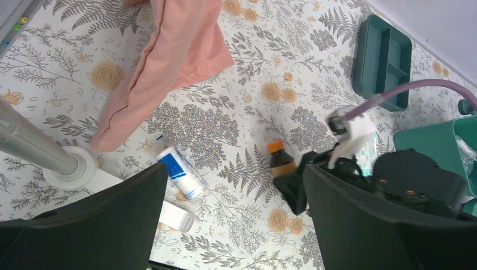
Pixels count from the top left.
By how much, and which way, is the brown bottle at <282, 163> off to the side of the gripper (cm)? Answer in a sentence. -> The off-center distance of the brown bottle at <282, 163> from the gripper centerline is 7.4 cm to the right.
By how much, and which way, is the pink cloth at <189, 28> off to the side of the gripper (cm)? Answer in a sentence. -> The off-center distance of the pink cloth at <189, 28> from the gripper centerline is 3.8 cm to the left.
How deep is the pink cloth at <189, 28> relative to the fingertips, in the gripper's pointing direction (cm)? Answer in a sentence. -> Ignoring sideways offset, the pink cloth at <189, 28> is ahead of the fingertips along the gripper's pointing direction by 11.1 cm.
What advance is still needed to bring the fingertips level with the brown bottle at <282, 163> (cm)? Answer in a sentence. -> The approach-axis offset between the TCP and the brown bottle at <282, 163> is 14.5 cm.
